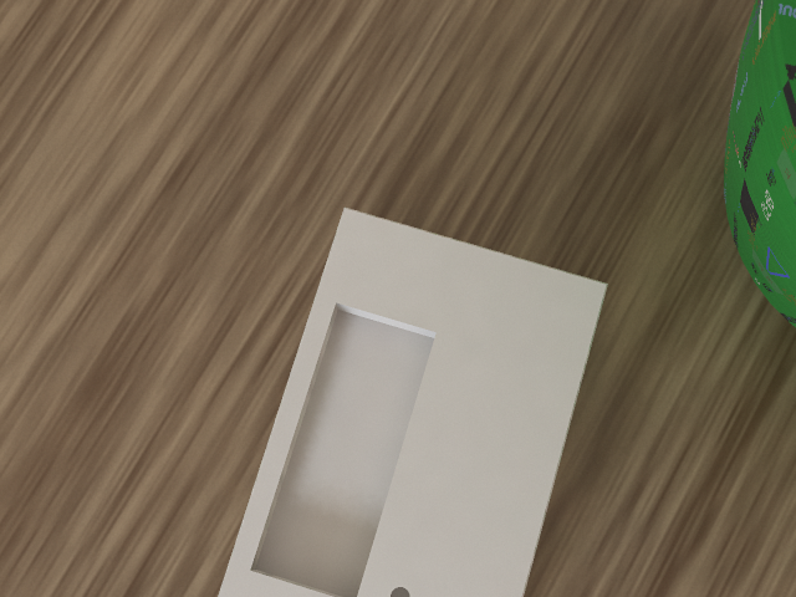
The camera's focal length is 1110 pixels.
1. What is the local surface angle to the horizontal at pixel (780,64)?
88 deg
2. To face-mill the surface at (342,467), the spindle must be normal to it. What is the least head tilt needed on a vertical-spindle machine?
0 deg
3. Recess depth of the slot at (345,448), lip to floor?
1.0 centimeters
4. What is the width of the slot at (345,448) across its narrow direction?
2.9 centimeters
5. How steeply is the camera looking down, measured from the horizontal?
78 deg
